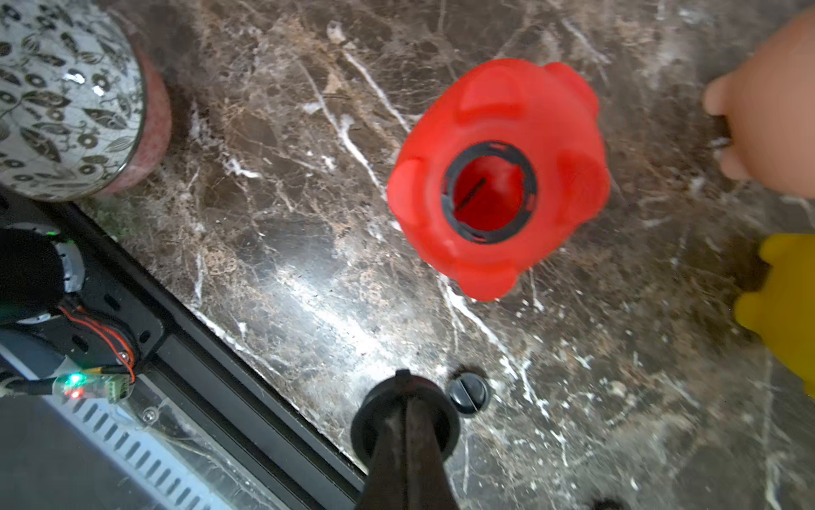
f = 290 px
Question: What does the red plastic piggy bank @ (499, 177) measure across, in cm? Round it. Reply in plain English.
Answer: It's about 11 cm across.

